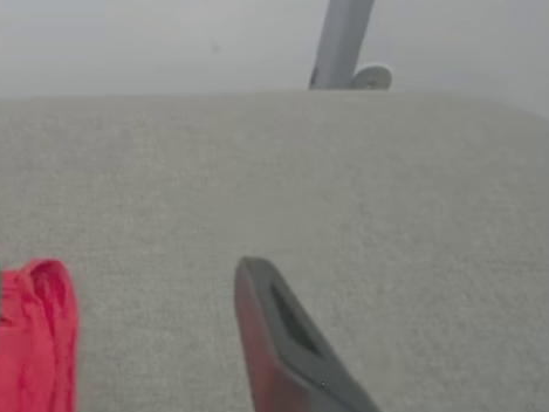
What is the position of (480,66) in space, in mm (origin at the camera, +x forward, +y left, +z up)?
(756, -233, 165)

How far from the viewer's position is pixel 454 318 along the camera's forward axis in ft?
0.98

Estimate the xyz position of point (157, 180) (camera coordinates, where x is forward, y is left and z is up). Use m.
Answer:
(0.333, 0.066, 0.014)

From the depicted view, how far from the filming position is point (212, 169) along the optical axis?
0.35 meters

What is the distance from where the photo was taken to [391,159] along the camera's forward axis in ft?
1.28

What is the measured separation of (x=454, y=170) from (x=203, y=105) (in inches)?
6.43

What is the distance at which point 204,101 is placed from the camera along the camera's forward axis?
0.42 m

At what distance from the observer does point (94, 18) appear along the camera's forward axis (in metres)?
0.53

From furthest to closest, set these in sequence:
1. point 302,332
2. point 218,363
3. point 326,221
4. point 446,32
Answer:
point 446,32 > point 326,221 > point 218,363 > point 302,332

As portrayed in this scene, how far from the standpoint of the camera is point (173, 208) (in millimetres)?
317

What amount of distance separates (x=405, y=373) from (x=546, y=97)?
63.6 centimetres

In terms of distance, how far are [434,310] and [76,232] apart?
0.575ft

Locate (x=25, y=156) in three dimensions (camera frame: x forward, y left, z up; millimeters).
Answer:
(331, 150, 30)

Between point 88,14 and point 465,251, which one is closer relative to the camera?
point 465,251

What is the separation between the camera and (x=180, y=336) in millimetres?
258

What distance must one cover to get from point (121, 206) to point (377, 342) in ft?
0.47

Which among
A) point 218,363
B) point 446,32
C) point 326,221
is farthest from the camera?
point 446,32

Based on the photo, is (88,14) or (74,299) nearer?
(74,299)

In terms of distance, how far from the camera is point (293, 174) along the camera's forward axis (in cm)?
36.1

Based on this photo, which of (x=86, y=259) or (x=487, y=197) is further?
(x=487, y=197)

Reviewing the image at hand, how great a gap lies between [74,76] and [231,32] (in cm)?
16.5

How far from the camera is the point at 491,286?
1.053 feet

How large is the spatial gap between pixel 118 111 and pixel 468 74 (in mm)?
505
